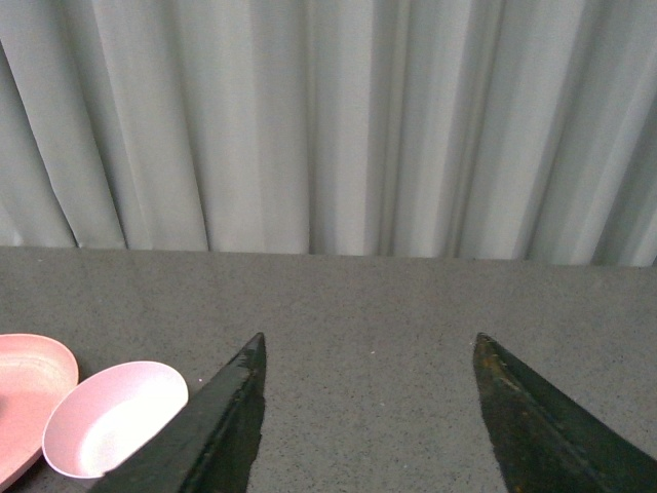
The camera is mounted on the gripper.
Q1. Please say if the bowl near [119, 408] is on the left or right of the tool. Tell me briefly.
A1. My answer: left.

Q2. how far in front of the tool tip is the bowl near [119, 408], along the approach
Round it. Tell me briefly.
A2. Roughly 20 centimeters ahead of the tips.

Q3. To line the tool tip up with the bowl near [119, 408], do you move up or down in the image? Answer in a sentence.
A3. Shift down.

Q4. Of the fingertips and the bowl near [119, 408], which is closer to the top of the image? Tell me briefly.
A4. The fingertips are nearer the top of the image than the bowl near [119, 408].

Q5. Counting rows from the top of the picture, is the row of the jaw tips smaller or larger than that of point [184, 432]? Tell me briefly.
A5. The row number is smaller for the jaw tips.

